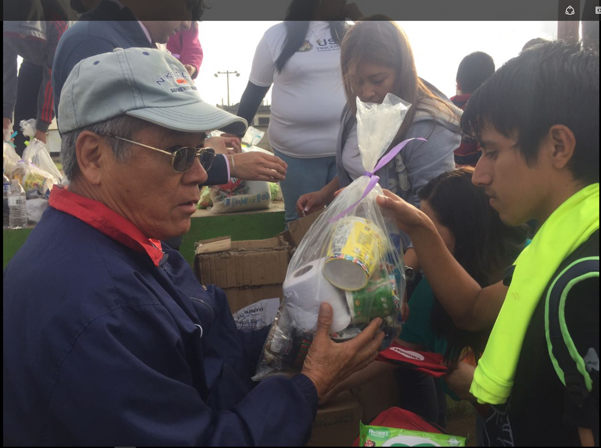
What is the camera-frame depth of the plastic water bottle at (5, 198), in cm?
338.3
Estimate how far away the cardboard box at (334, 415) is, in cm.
169.7
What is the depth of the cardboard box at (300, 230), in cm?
252.3
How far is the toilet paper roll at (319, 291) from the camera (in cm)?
151.2
